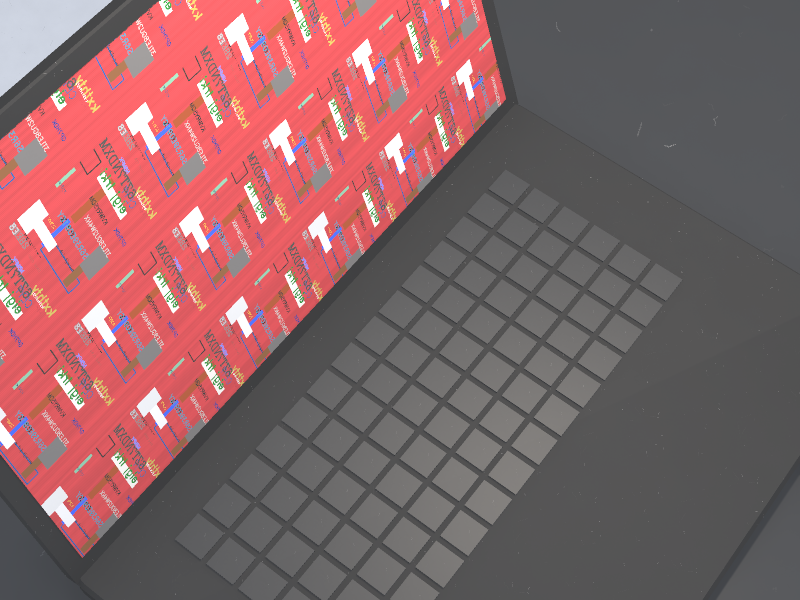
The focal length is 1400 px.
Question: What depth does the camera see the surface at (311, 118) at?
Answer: Close to 643 mm.

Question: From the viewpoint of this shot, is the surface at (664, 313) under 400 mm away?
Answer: no

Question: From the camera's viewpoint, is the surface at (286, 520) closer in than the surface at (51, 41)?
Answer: yes

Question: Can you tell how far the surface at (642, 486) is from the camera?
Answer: I'd say 659 mm.

